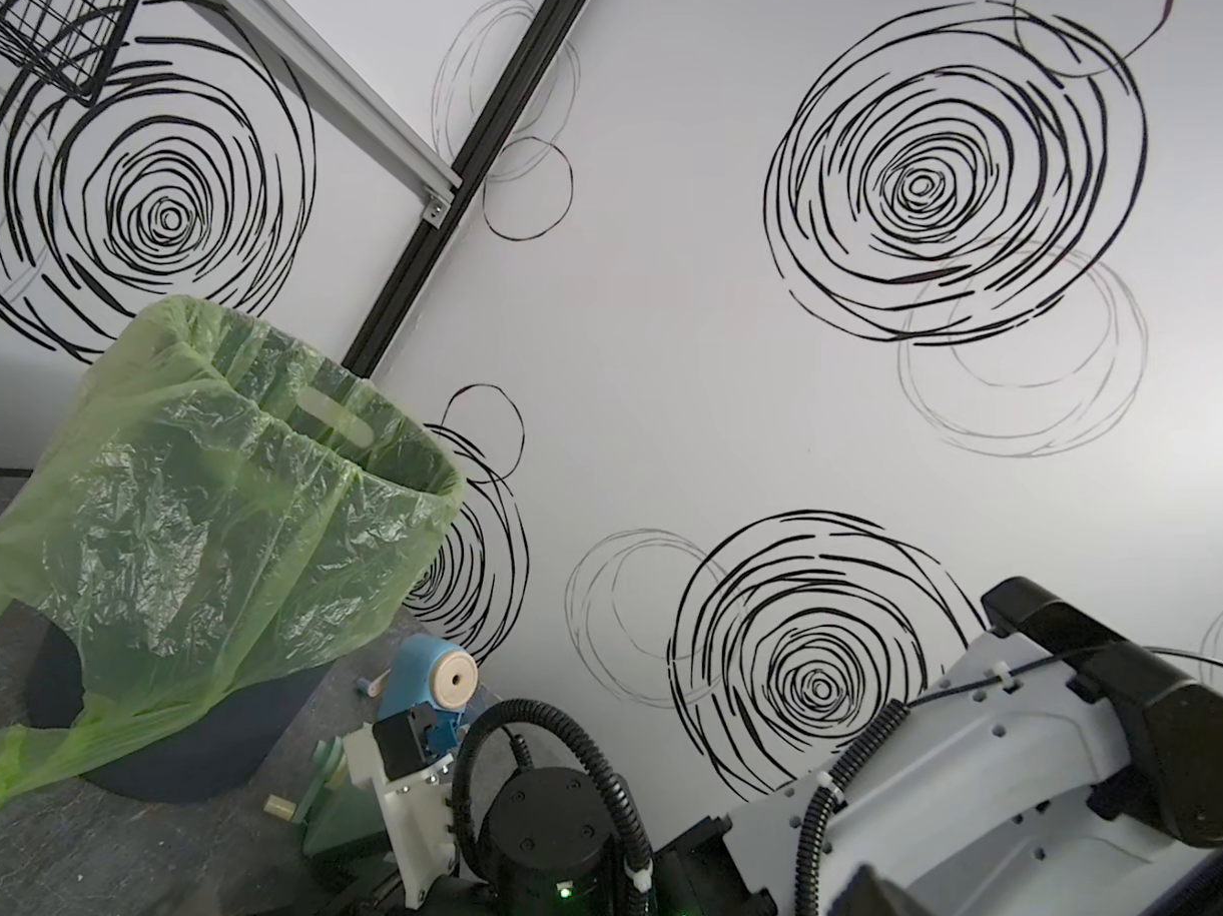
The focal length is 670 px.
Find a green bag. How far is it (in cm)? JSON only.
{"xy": [222, 530], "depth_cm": 31.6}
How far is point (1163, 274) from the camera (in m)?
0.60
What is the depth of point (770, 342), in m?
0.72
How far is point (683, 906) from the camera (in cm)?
32.6
